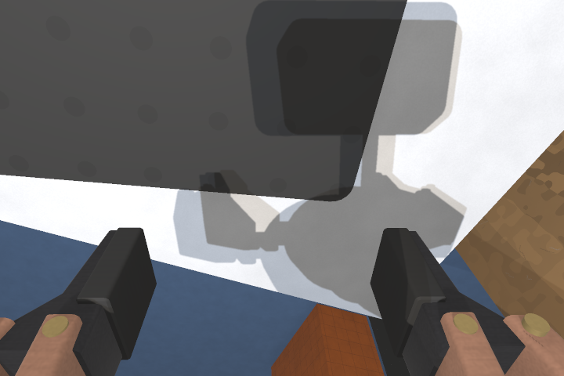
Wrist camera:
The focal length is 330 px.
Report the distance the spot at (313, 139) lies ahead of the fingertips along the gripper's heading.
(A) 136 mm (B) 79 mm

B

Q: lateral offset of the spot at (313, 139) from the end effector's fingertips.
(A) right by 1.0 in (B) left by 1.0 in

A

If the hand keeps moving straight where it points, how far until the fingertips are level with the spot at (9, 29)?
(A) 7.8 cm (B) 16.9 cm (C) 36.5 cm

A

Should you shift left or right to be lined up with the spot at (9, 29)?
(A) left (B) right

A

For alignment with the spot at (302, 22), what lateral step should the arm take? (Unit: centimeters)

right by 1.7 cm

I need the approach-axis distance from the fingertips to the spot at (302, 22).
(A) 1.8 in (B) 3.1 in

B

